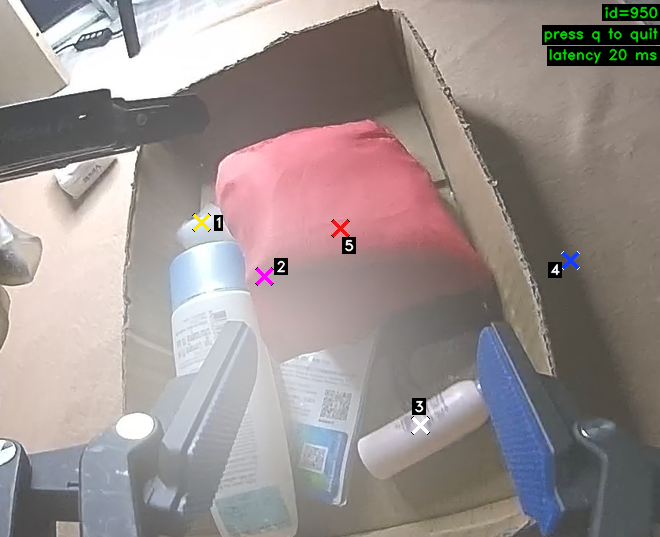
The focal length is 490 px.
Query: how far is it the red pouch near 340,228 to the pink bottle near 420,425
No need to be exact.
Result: 9 centimeters
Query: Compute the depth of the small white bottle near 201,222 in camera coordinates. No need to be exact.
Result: 27 centimeters
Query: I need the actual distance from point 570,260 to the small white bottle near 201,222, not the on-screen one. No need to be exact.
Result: 20 centimeters
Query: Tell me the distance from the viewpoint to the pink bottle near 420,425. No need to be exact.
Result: 18 centimeters
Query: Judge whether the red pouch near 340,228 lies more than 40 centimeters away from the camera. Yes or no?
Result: no
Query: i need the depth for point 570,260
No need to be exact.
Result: 21 centimeters
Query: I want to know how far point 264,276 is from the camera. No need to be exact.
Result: 19 centimeters
